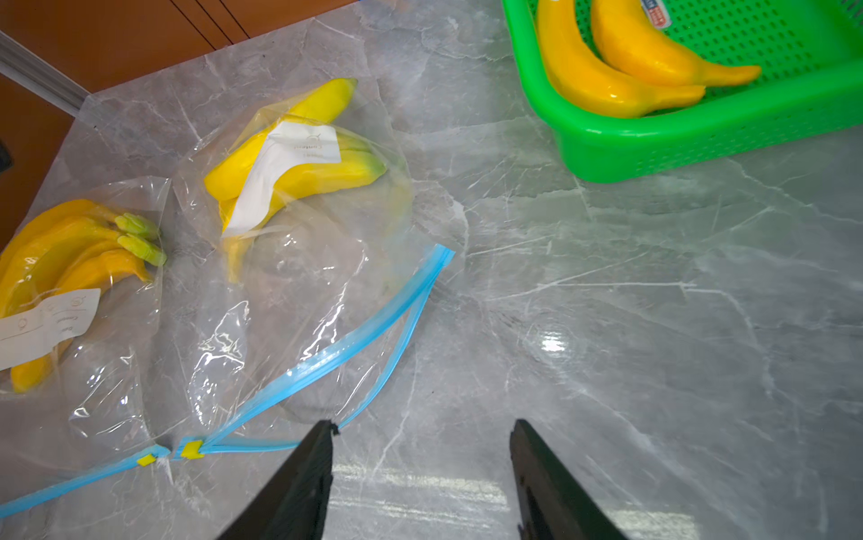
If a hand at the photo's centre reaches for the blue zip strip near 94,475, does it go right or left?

left

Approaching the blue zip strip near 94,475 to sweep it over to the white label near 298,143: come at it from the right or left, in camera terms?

left

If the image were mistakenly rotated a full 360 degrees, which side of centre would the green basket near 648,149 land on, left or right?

right

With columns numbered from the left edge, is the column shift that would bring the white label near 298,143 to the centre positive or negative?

positive

